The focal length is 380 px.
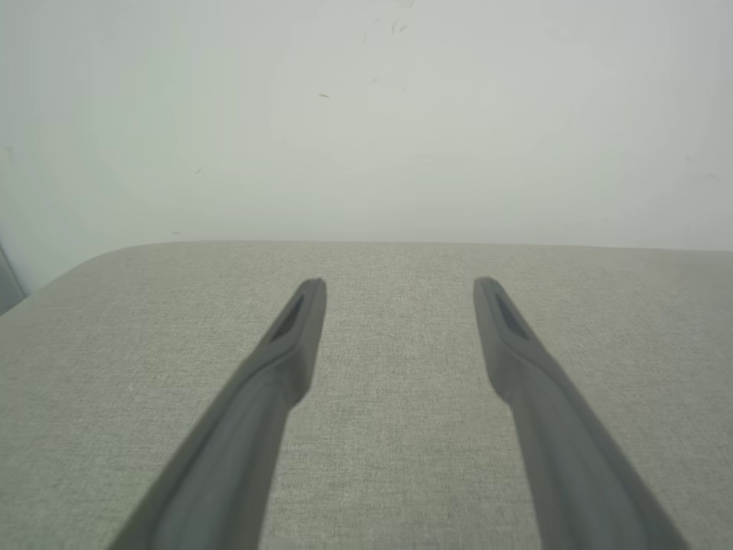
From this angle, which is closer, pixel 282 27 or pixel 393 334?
pixel 393 334

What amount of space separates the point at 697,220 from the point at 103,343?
2.847ft

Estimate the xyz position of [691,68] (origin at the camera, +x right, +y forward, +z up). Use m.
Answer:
(0.486, 0.482, 0.312)

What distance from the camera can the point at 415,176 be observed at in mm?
604

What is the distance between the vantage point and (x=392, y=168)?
1.967 feet

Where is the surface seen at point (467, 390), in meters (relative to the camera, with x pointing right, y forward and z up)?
(0.070, 0.257, -0.081)

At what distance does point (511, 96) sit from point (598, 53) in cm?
13.6

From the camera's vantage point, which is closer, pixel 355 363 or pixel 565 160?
pixel 355 363

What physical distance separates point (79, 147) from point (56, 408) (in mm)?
536

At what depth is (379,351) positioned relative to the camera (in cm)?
29.5

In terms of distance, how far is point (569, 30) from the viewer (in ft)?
1.567

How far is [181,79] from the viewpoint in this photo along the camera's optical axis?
0.565m

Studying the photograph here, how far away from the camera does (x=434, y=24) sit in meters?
0.494

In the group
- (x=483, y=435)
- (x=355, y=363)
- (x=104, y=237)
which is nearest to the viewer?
(x=483, y=435)

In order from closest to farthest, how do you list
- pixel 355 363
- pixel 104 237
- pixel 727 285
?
1. pixel 355 363
2. pixel 727 285
3. pixel 104 237

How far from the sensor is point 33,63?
0.574 metres

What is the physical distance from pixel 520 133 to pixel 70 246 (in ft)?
2.673

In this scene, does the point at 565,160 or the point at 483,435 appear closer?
the point at 483,435

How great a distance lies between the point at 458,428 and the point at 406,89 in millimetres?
481

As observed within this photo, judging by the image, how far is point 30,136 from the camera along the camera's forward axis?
63.3 cm

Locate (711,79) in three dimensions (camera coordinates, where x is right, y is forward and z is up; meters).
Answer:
(0.526, 0.486, 0.300)

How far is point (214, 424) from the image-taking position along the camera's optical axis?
0.223 feet

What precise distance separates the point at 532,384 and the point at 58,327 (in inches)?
16.13
